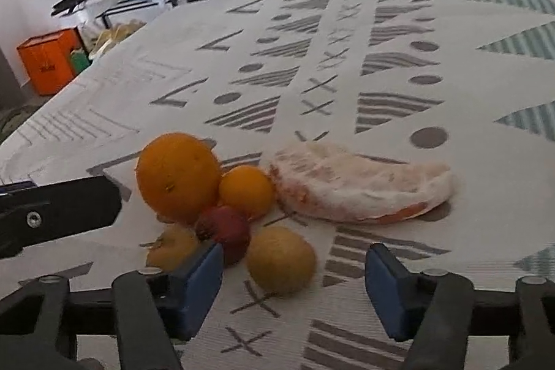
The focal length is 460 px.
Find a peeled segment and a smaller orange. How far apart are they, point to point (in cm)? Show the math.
Peeled segment: at (321, 181), depth ~ 19.1 cm
Smaller orange: at (247, 189), depth ~ 19.9 cm
Gap in the image plane ~ 3.2 cm
Depth gap = 19.9 - 19.1 = 0.8 cm
Distance = sqrt(gap in the image plane**2 + depth gap**2) = sqrt(3.2**2 + 0.8**2) = 3.3 cm
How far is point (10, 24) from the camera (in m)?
2.251
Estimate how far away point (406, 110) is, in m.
0.241
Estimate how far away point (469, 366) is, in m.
0.128
